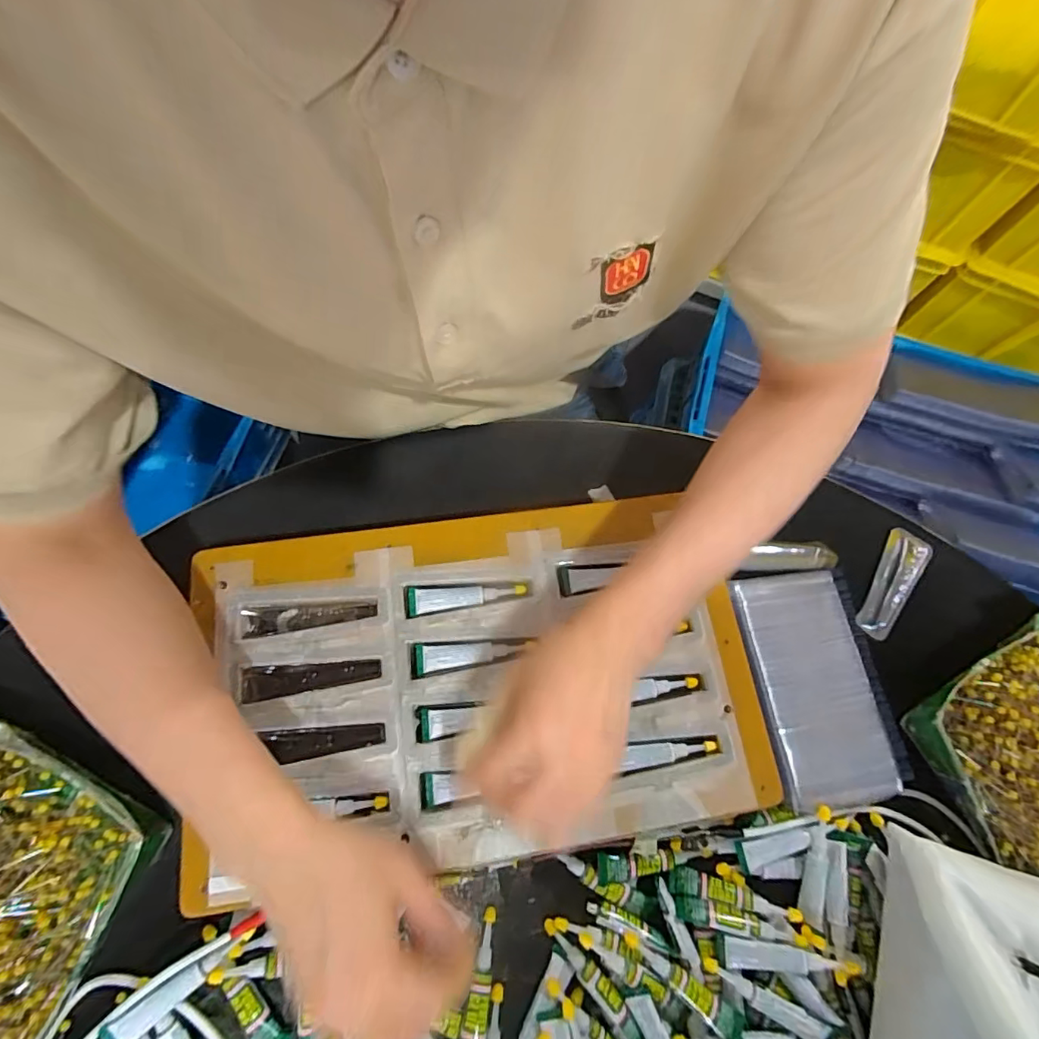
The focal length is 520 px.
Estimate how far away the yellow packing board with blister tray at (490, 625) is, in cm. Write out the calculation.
Endpoints: (247, 717), (745, 648)
Physical size ≈ 35.2 cm
Size in pixels = √((745 − 247)² + (717 − 648)²) = 503 px
Distance = focal length × physical size / size in pixels = 520 × 35.2 / 503 = 36.4 cm
